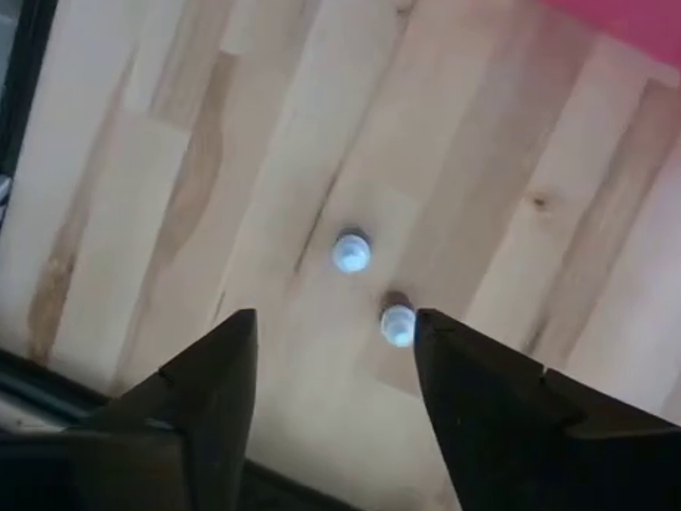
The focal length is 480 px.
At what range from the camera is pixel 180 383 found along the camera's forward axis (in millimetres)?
68

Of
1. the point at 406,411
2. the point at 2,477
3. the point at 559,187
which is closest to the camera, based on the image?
the point at 2,477

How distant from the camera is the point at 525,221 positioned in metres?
0.258

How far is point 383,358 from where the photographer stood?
0.275 meters

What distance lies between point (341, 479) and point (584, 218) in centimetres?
20.0

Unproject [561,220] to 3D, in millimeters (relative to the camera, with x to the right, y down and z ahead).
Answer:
(113, -18, 257)

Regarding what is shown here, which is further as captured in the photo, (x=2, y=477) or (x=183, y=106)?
(x=183, y=106)

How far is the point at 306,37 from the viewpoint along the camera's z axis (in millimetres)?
249

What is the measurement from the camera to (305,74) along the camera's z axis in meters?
0.252

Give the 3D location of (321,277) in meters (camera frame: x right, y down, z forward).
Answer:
(-0.011, 0.012, 0.270)

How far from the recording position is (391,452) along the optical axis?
0.284 m

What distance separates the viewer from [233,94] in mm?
256

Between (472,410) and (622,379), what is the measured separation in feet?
0.748

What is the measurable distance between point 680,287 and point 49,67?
362 mm

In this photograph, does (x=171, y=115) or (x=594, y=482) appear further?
(x=171, y=115)

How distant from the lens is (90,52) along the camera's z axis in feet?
0.841

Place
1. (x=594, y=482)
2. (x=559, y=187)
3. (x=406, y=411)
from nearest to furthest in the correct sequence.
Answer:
(x=594, y=482) → (x=559, y=187) → (x=406, y=411)

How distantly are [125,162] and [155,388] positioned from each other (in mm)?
233

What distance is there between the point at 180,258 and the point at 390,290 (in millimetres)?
122

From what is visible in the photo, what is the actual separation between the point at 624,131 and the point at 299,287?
18.3cm

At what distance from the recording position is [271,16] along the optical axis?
0.814 feet

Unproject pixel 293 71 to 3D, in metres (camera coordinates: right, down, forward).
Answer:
(-0.025, -0.097, 0.252)
